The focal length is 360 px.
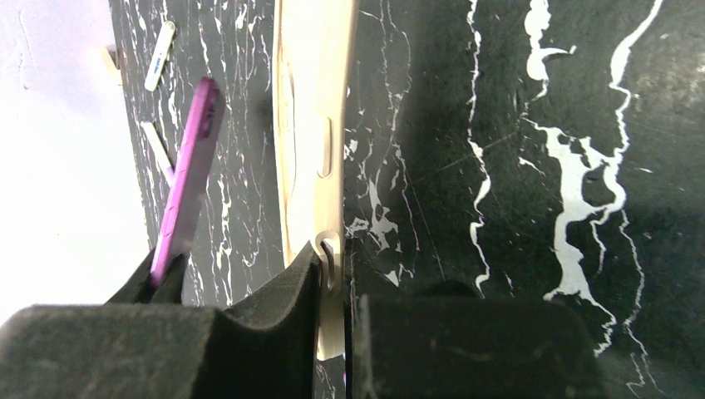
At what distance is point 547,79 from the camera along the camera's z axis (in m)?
0.128

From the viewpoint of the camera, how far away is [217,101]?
23.1 centimetres

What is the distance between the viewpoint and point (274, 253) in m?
0.303

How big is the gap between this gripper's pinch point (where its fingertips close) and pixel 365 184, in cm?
6.6

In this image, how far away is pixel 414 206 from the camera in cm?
18.3

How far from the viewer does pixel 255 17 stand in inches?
10.38

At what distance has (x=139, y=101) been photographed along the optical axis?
0.547 metres

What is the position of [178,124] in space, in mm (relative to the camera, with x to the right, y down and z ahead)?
(-211, -95, 432)

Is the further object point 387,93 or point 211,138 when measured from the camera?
point 211,138

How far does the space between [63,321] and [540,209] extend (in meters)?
0.143

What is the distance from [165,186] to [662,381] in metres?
0.556

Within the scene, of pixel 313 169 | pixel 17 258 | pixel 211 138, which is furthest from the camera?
pixel 17 258

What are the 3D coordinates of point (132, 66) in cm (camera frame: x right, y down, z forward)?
(-33.7, -20.9, 54.5)

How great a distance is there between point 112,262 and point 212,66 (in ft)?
1.695

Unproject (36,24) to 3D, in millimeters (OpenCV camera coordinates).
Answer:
(-495, -280, 559)

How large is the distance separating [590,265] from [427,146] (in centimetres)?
8.2

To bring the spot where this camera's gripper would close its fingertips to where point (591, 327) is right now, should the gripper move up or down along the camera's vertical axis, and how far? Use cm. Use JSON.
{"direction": "down", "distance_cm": 2.8}

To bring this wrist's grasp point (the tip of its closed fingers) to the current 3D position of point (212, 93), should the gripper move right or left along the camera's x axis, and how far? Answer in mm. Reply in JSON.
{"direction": "left", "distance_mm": 80}

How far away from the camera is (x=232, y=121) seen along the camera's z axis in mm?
321

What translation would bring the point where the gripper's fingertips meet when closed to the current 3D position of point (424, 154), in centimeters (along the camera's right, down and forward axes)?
(4.2, -4.1, 2.4)

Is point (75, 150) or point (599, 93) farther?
point (75, 150)

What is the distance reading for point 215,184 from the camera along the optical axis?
375 mm

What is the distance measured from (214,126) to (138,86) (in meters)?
0.402

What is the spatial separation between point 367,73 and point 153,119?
0.433m

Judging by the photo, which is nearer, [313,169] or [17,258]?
[313,169]

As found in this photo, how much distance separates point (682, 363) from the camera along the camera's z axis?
0.113 m

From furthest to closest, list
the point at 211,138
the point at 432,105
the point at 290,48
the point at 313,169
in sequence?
1. the point at 211,138
2. the point at 432,105
3. the point at 290,48
4. the point at 313,169
